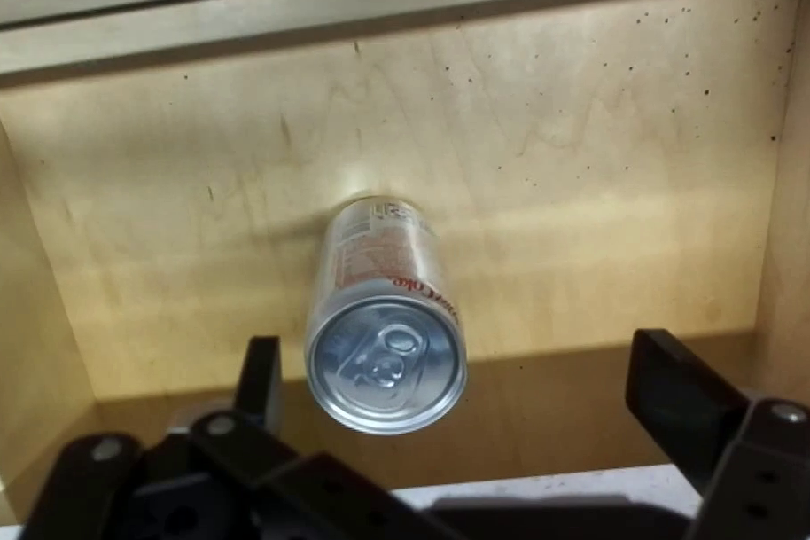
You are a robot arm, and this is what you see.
Jaw opening for the silver soda can at [385, 344] in m?
About 0.05 m
Guess how far the silver soda can at [385, 344] is from the lens. In m, please.
About 0.21 m
